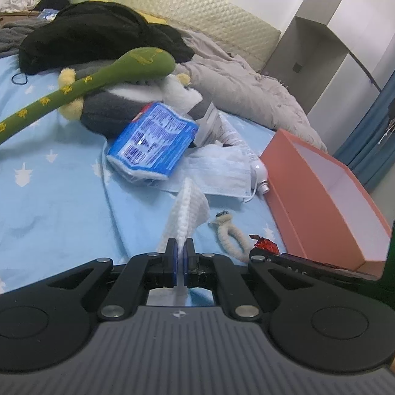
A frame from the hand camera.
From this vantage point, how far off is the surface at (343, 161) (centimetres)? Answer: About 213.1 cm.
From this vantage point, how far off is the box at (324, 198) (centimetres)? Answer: About 31.9 cm.
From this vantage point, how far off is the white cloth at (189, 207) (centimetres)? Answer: About 16.5 cm.
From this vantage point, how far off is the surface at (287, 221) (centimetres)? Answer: About 38.2 cm.
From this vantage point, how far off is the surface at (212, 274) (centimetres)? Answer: About 9.9 cm.
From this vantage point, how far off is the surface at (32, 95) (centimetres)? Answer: About 34.1 cm.
